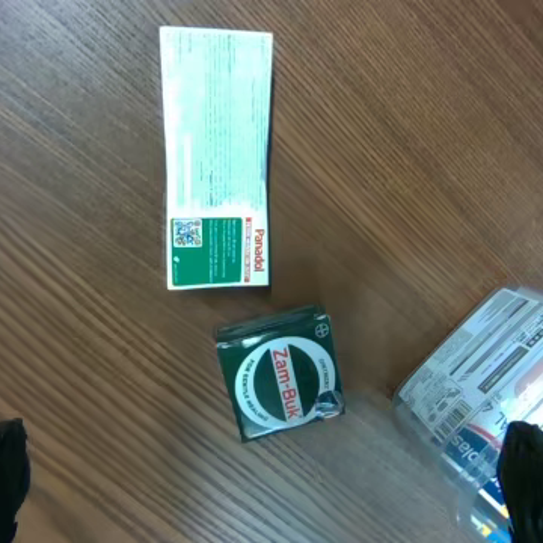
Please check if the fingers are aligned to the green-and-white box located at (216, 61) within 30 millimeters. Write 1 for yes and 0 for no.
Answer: 0
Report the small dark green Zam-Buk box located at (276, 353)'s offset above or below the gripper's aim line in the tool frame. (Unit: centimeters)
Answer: down: 8.0 centimeters
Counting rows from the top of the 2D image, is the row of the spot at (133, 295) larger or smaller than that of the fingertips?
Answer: smaller
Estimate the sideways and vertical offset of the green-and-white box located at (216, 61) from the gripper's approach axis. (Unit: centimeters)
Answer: left: 2.3 centimeters; up: 6.1 centimeters
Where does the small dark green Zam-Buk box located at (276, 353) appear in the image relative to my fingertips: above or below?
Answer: above
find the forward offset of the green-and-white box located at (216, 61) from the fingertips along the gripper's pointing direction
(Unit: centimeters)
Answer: 16.7 centimeters
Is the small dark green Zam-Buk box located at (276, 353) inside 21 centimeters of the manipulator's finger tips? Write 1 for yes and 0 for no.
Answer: 1
